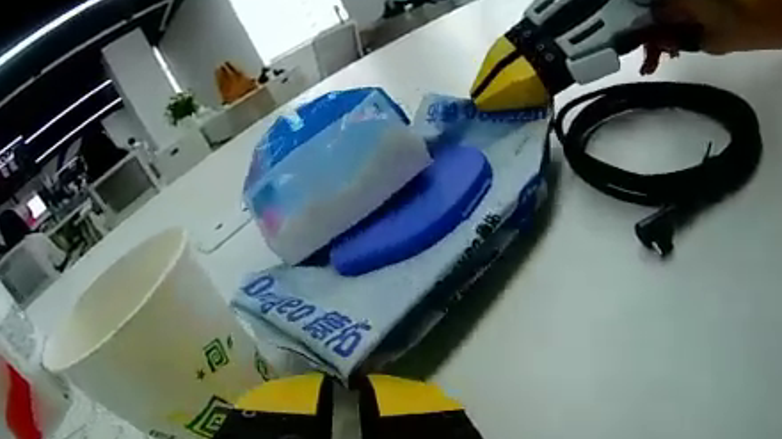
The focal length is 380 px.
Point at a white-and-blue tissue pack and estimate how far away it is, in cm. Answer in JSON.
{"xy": [349, 326], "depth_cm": 13.1}
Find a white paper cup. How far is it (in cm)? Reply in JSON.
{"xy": [151, 343], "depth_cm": 8.9}
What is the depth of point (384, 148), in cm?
19.4
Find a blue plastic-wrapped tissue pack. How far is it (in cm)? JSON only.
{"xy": [333, 159], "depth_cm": 19.6}
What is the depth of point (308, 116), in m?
0.206
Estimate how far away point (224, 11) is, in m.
4.407
